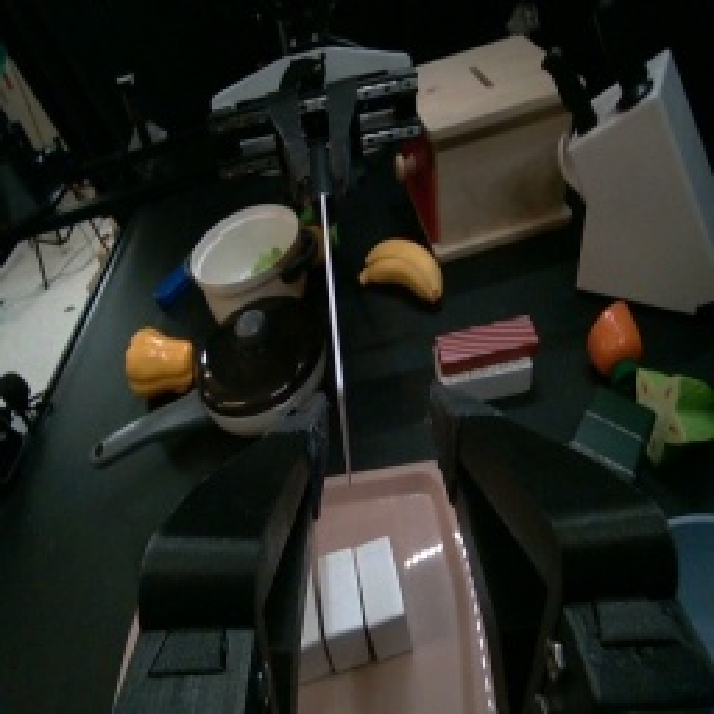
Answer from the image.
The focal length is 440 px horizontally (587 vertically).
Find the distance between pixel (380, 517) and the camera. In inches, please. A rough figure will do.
12 in
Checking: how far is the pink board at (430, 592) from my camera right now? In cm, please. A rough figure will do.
27 cm
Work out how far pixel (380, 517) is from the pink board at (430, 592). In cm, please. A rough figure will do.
5 cm
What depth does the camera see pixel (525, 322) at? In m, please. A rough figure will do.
0.35 m
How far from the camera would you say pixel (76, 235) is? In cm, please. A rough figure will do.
251 cm
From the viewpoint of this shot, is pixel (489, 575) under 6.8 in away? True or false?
true
